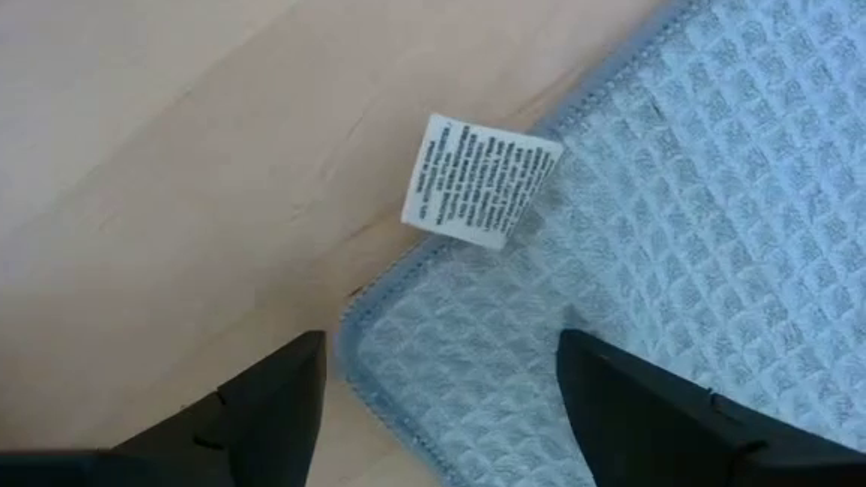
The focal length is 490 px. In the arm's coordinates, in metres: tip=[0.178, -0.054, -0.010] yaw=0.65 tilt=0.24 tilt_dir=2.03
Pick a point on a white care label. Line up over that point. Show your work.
White care label: pixel (480, 182)
Spot straight below the gripper: (435, 357)
Offset right in the image ≈ 0.008 m
Offset up in the image ≈ 0.039 m
Image right, in the arm's axes = (cos(yaw), sin(yaw)) = (cos(0.65), sin(0.65)) = (0.796, 0.605)
Image up, in the arm's axes = (-sin(yaw), cos(yaw)) = (-0.605, 0.796)
Move = offset right × image right + offset up × image up = 0.008 × (0.796, 0.605) + 0.039 × (-0.605, 0.796) = (-0.017, 0.036) m
Goal = tip + move = (0.178, -0.054) + (-0.017, 0.036) = (0.161, -0.018) m
Distance to move = √((-0.017)² + 0.036²) = 0.040 m
Already lined up (within 0.02 m)? 0.040 ≥ 0.02, so no
